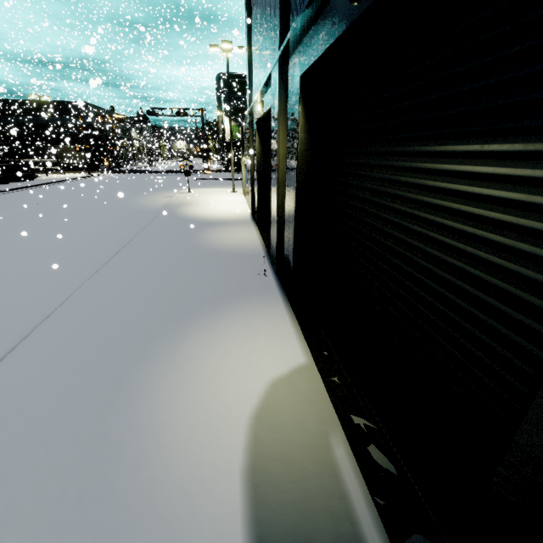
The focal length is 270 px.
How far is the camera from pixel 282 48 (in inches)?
195

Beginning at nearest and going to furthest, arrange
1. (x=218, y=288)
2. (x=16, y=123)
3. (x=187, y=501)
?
(x=187, y=501), (x=218, y=288), (x=16, y=123)

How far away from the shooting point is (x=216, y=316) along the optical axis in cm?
559

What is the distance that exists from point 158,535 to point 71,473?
1.22 meters

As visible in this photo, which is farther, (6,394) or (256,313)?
(256,313)

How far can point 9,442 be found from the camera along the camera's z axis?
3150 mm

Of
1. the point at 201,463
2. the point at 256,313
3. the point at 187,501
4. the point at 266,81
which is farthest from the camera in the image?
the point at 266,81

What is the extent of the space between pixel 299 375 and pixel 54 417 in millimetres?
3250

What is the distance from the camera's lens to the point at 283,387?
3.91 metres

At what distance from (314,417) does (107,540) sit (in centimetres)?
231

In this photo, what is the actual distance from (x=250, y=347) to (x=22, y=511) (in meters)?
3.08

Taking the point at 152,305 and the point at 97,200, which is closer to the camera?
the point at 152,305

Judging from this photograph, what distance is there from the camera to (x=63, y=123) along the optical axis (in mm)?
46844

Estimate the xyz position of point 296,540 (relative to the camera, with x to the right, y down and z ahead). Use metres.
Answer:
(0.22, 2.35, 2.37)

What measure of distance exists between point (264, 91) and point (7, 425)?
31.1ft

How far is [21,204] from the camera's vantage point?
18.7 m

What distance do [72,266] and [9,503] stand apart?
24.8 ft

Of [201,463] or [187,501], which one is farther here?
[201,463]

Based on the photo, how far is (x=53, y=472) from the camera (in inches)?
112

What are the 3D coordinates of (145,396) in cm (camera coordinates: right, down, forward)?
(-174, 173, 375)

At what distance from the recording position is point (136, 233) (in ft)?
36.8

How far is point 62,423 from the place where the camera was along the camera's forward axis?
3363 mm

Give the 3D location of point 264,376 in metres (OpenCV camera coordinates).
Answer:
(-0.11, 1.58, 4.10)
